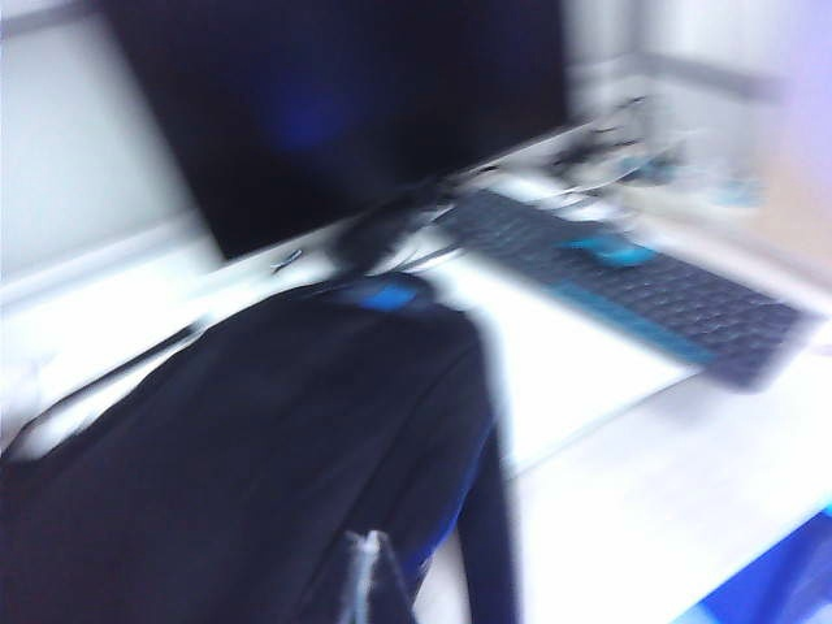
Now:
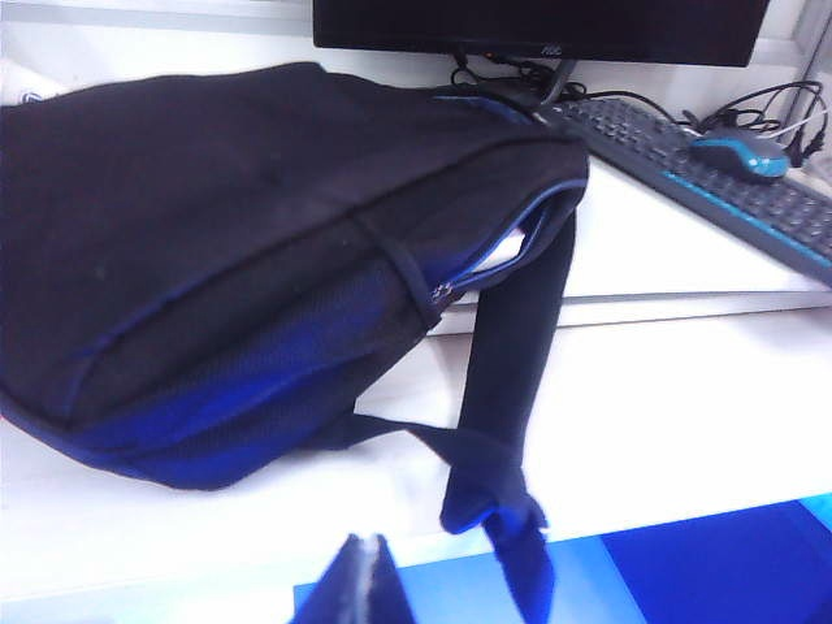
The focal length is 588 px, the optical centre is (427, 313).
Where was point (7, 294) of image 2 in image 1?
out of view
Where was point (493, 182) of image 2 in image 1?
[422, 454]
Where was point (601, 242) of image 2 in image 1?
[519, 391]
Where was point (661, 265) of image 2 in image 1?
[571, 399]
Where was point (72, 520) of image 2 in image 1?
out of view
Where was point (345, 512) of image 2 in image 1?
out of view
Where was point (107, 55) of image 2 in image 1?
[29, 333]
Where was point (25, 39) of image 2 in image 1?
out of view
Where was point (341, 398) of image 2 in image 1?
out of view
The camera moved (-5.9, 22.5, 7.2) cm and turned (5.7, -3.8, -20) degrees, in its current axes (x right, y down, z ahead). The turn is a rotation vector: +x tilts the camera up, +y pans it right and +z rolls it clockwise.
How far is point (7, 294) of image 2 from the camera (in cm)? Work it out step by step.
Match in image 1: out of view, so can't triangulate
Depth ≈ 27.0 cm
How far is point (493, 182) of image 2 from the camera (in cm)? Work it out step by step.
Match in image 1: (422, 454)
Lens distortion: small
With the camera's turn undone = (422, 454) rotated by (-5.7, 3.8, 20) degrees = (401, 512)
Disparity in y = 512 - 182 = 330 px
Pixels from centre = 512 - 313 = 199 px
Depth = (focal length * move down - pixels from centre * move ahead) / disparity = (588 * 22.5 - 199 * 7.2) / 330 = (13230 - 1432.8) / 330 = 11797.2 / 330 = 35.7 cm
